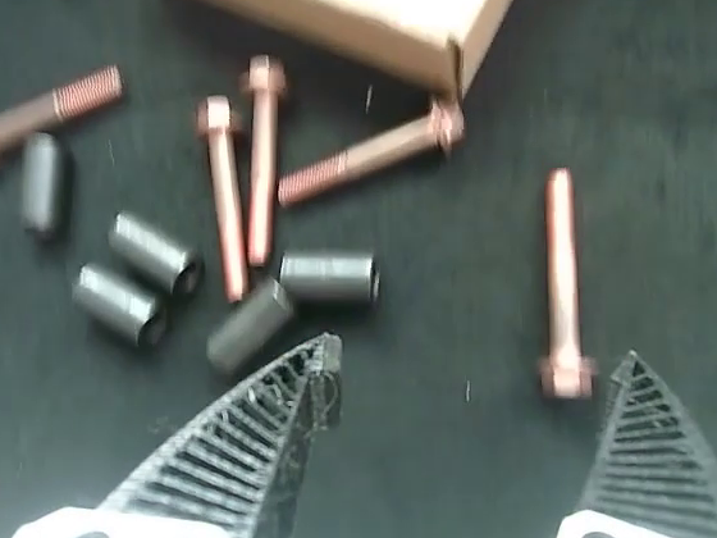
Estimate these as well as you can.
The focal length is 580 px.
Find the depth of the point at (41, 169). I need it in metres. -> 0.247
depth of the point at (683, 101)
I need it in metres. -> 0.210
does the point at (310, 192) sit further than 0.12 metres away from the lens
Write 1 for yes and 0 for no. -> 1
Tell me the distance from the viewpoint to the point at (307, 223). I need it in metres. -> 0.231
